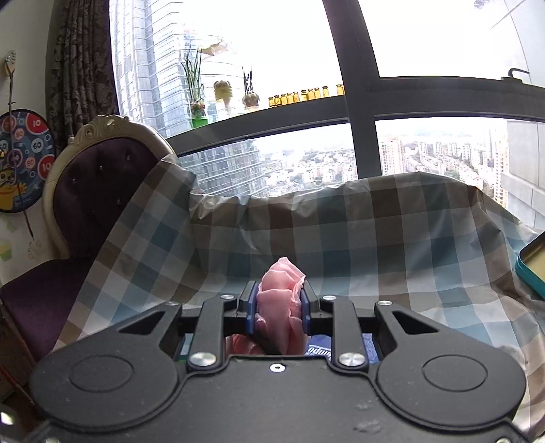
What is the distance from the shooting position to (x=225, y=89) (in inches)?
30.14

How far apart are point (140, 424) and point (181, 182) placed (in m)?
0.71

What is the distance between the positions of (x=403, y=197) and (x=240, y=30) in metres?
0.77

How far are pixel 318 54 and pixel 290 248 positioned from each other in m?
0.62

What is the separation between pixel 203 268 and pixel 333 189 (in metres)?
0.40

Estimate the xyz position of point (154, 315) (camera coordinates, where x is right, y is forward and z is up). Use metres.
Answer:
(-0.044, 0.079, -0.032)

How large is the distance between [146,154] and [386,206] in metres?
0.67

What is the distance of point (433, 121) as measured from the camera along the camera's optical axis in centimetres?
64.9

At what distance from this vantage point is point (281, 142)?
2.750 feet

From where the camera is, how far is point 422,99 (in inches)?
23.52

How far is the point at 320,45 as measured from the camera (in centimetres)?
67.0

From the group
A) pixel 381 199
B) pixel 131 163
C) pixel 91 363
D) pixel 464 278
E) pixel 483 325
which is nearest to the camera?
pixel 91 363

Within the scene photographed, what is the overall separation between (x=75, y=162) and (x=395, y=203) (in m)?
0.93

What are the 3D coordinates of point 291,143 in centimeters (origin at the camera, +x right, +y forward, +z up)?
(3.8, 83.0, 27.2)

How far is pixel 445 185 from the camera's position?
1.663ft

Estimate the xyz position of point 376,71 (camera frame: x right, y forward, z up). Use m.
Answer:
(0.280, 0.610, 0.446)

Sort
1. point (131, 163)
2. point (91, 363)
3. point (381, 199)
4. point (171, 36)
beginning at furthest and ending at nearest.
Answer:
point (171, 36), point (131, 163), point (381, 199), point (91, 363)

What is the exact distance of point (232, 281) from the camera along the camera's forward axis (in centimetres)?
64.8

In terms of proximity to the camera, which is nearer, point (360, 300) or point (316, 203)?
point (360, 300)

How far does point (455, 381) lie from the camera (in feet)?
0.14

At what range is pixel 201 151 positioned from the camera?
36.40 inches

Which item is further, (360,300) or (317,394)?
(360,300)

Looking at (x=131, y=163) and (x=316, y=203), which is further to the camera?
(x=131, y=163)
